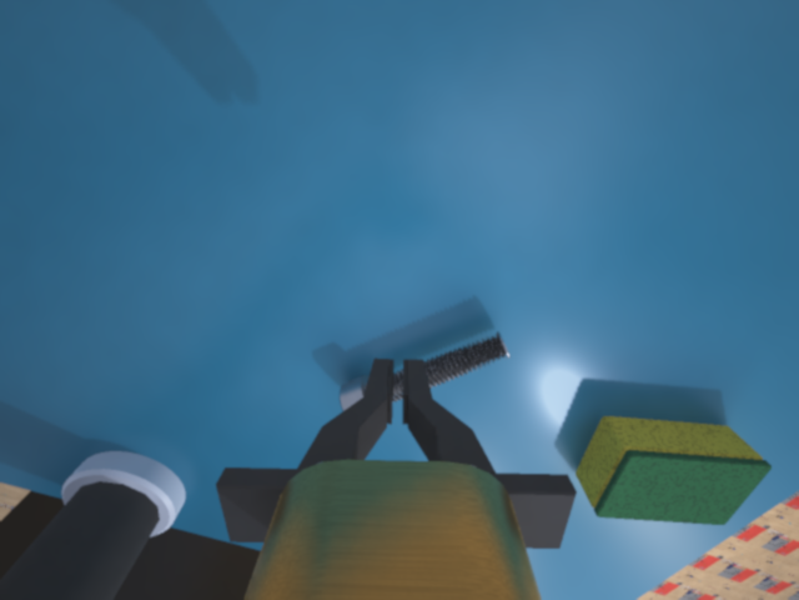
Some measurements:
In this camera frame, is the sponge above or below where the gripper is pointing, i.e. should it move up or down? -> down
so is the bolt left of the tool tip or what -> no
For the tool to point directly at the surface at (93, 223), does it move up or down in the camera picture? -> up
how much further does the gripper need to advance to be level with the bolt
Use cm. -> 7.6 cm
side-to-side offset of the sponge from fingertips
Use cm. -> right by 19.2 cm
Identify whether the surface at (313, 28) is left or right of the gripper in the image. -> left
